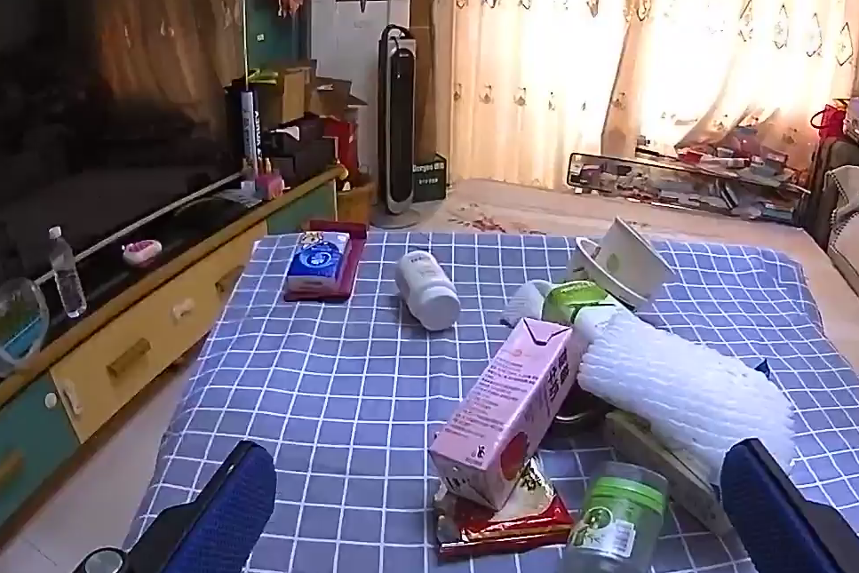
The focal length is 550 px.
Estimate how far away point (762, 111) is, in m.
2.60
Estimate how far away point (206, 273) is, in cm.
152.5
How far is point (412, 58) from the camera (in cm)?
236.7
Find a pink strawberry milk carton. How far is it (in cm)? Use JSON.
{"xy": [482, 449], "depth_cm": 31.4}
